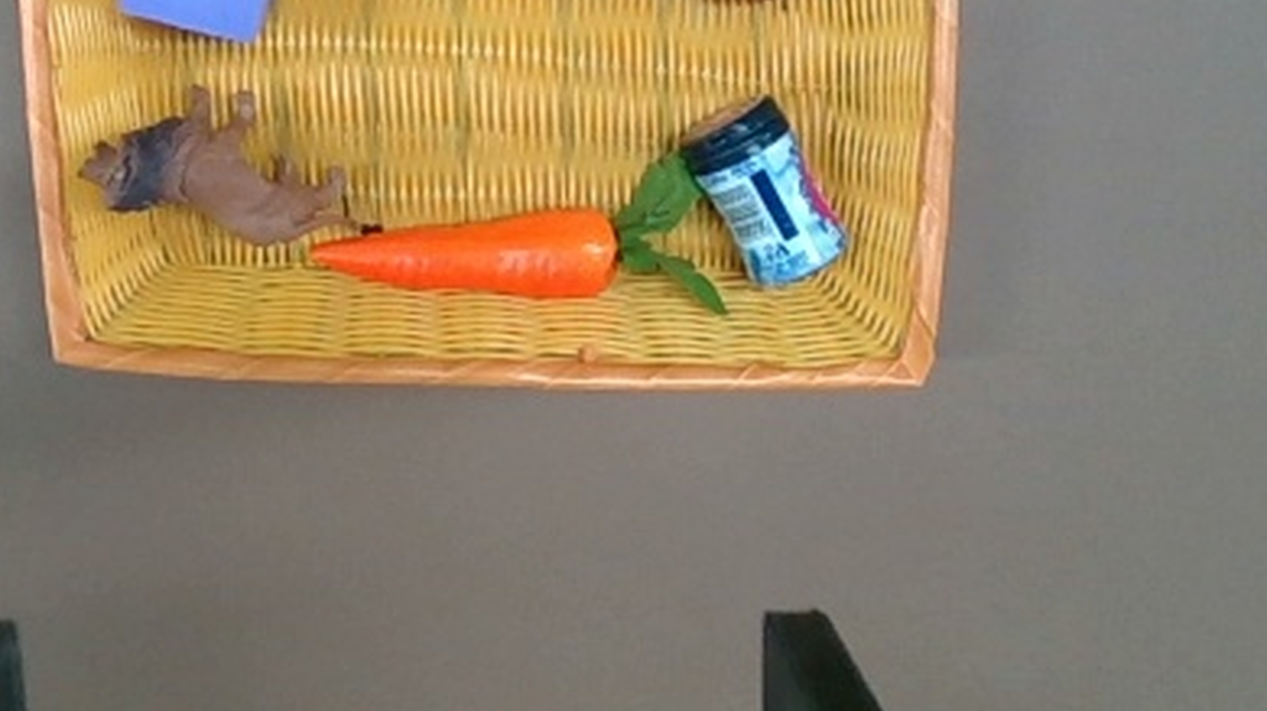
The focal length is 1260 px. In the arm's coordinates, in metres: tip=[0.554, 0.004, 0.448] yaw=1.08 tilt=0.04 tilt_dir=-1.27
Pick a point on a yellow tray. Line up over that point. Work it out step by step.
Yellow tray: at (485, 43)
Where the gripper would land: (477, 165)
Gap right in the picture ≈ 0.004 m
Gap up in the picture ≈ 0.058 m
Picture right, in the arm's axes = (cos(yaw), sin(yaw)) = (cos(1.08), sin(1.08)) = (0.471, 0.882)
Picture up, in the arm's axes = (-sin(yaw), cos(yaw)) = (-0.882, 0.471)
Move = gap right * picture right + gap up * picture up = 0.004 * (0.471, 0.882) + 0.058 * (-0.882, 0.471) = (-0.049, 0.031) m
New position = tip + move = (0.554, 0.004) + (-0.049, 0.031) = (0.505, 0.035) m
Distance to move = sqrt((-0.049)^2 + 0.031^2) = 0.058 m
Lined up before the move (within 0.02 m)? 0.058 >= 0.02, so no
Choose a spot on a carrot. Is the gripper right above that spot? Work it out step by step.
Carrot: at (550, 251)
Where the gripper would land: (477, 165)
Gap right in the picture ≈ 0.034 m
Gap up in the picture ≈ -0.035 m
Picture right, in the arm's axes = (cos(yaw), sin(yaw)) = (cos(1.08), sin(1.08)) = (0.471, 0.882)
Picture up, in the arm's axes = (-sin(yaw), cos(yaw)) = (-0.882, 0.471)
Move = gap right * picture right + gap up * picture up = 0.034 * (0.471, 0.882) + (-0.035) * (-0.882, 0.471) = (0.047, 0.014) m
New position = tip + move = (0.554, 0.004) + (0.047, 0.014) = (0.601, 0.018) m
Distance to move = sqrt(0.047^2 + 0.014^2) = 0.049 m
Lined up (within 0.02 m)? 0.049 >= 0.02, so no
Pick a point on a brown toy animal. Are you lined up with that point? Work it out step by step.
Brown toy animal: at (183, 157)
Where the gripper would land: (477, 165)
Gap right in the picture ≈ -0.128 m
Gap up in the picture ≈ 0.013 m
Picture right, in the arm's axes = (cos(yaw), sin(yaw)) = (cos(1.08), sin(1.08)) = (0.471, 0.882)
Picture up, in the arm's axes = (-sin(yaw), cos(yaw)) = (-0.882, 0.471)
Move = gap right * picture right + gap up * picture up = -0.128 * (0.471, 0.882) + 0.013 * (-0.882, 0.471) = (-0.072, -0.107) m
New position = tip + move = (0.554, 0.004) + (-0.072, -0.107) = (0.482, -0.103) m
Distance to move = sqrt((-0.072)^2 + (-0.107)^2) = 0.129 m
Lined up (within 0.02 m)? 0.129 >= 0.02, so no
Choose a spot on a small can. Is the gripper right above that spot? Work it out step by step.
Small can: at (745, 157)
Where the gripper would land: (477, 165)
Gap right in the picture ≈ 0.120 m
Gap up in the picture ≈ 0.009 m
Picture right, in the arm's axes = (cos(yaw), sin(yaw)) = (cos(1.08), sin(1.08)) = (0.471, 0.882)
Picture up, in the arm's axes = (-sin(yaw), cos(yaw)) = (-0.882, 0.471)
Move = gap right * picture right + gap up * picture up = 0.120 * (0.471, 0.882) + 0.009 * (-0.882, 0.471) = (0.049, 0.110) m
New position = tip + move = (0.554, 0.004) + (0.049, 0.110) = (0.603, 0.114) m
Distance to move = sqrt(0.049^2 + 0.110^2) = 0.120 m
Lined up (within 0.02 m)? 0.120 >= 0.02, so no
